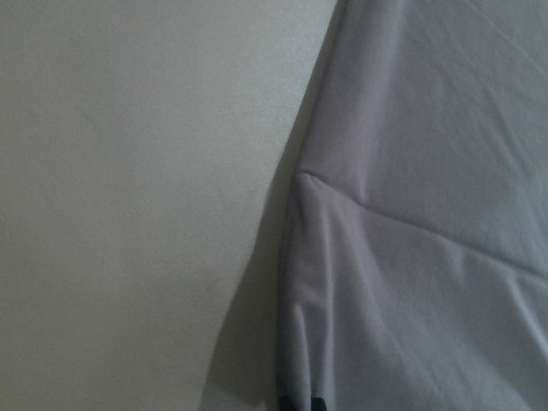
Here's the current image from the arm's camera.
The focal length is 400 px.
Input: From where the camera stands, is the point at (534,169) or the cloth at (410,258) closer?
Output: The cloth at (410,258).
Input: Who's farther from the camera here, the point at (78,287) or the point at (294,270)?
Output: The point at (294,270).
Input: how far is it the point at (534,169) to the cloth at (410,258)
[cm]
Output: 14.4 centimeters.
Input: Determine whether the point at (42,245) is located at a distance greater than 20 centimeters from the camera. Write 1 for yes and 0 for no.
Output: 0
Input: From this vantage point, how far off is the point at (41,247)? [cm]
Output: 13.5 centimeters.
Input: Okay, the point at (459,170) versus the point at (87,229): which one's closer to the camera?
Output: The point at (87,229).
Input: How far is it from the point at (42,245) over to the point at (459,170)? [cm]
Output: 22.4 centimeters.
Input: The point at (41,247) and the point at (78,287): distance? [cm]
Output: 1.8 centimeters.
